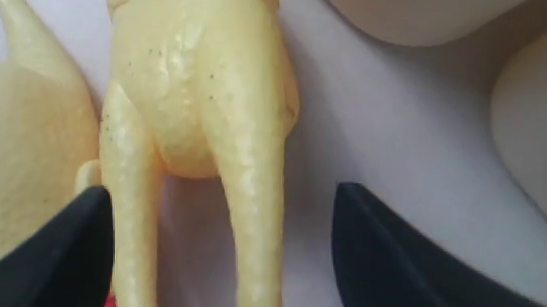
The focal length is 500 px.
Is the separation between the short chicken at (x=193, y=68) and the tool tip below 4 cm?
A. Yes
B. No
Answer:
B.
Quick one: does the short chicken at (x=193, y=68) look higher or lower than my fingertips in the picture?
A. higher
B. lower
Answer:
A.
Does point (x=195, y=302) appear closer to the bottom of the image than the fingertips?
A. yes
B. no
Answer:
A.
